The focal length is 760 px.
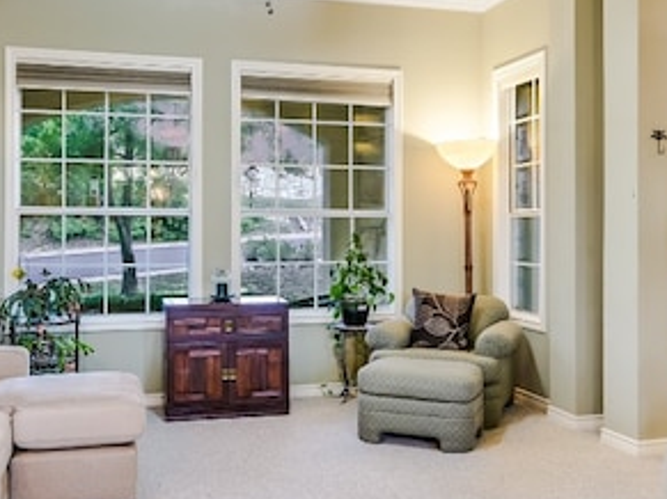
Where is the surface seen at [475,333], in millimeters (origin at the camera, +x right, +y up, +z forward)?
(975, -573, 5277)

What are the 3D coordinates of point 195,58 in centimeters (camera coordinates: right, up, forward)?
(-101, 140, 549)

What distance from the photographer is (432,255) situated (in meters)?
6.07

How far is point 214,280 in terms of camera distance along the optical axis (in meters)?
5.54

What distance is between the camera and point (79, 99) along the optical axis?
17.5 ft

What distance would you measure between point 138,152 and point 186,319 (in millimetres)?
1313

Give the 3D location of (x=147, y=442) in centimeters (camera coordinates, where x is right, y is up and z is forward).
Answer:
(-112, -116, 458)

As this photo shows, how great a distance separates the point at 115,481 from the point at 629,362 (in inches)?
111

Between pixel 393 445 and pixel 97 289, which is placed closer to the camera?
pixel 393 445

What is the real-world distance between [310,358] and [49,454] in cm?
271

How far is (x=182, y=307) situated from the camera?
5127mm

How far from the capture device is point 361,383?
4.54m

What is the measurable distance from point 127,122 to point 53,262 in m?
1.13

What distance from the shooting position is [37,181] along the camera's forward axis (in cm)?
530

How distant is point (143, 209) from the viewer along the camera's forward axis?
5509 millimetres

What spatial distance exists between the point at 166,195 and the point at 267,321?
1.23 meters

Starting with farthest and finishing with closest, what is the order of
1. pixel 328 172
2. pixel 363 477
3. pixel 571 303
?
pixel 328 172
pixel 571 303
pixel 363 477

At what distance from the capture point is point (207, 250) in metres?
5.54

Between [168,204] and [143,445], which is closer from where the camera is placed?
[143,445]

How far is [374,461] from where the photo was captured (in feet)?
13.8

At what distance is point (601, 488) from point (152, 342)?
314cm

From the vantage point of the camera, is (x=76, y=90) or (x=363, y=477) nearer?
(x=363, y=477)

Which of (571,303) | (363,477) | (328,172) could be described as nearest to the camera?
(363,477)
